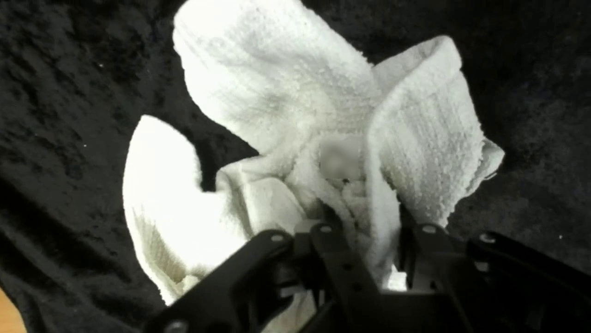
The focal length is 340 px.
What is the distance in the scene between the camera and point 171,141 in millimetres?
185

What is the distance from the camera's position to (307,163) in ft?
0.53

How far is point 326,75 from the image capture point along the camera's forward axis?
140 mm

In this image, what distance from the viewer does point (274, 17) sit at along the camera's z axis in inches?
5.10

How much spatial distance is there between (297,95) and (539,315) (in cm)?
11.9

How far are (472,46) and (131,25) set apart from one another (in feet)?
0.54

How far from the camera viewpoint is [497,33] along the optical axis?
153mm

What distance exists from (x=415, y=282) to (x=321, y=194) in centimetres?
5.6

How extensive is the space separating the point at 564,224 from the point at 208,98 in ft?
0.66

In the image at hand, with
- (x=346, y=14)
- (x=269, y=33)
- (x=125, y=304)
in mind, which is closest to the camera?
(x=269, y=33)

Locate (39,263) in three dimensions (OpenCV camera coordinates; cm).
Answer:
(-17.7, 6.6, 23.3)

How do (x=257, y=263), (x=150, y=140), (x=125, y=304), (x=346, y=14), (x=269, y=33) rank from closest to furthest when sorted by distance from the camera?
1. (x=257, y=263)
2. (x=269, y=33)
3. (x=346, y=14)
4. (x=150, y=140)
5. (x=125, y=304)

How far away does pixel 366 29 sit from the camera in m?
0.16

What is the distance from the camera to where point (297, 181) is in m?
0.16

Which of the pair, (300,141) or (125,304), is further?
(125,304)

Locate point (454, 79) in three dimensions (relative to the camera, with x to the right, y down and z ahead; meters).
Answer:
(0.059, -0.033, 0.127)

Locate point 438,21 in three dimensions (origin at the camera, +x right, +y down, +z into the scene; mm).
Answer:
(64, -67, 154)

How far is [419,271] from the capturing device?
119mm

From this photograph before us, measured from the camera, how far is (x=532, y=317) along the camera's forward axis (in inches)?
4.28

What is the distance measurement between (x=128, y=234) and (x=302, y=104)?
151 millimetres

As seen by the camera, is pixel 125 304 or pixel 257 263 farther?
pixel 125 304

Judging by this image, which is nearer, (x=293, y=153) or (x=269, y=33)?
(x=269, y=33)

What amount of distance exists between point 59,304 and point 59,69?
179mm
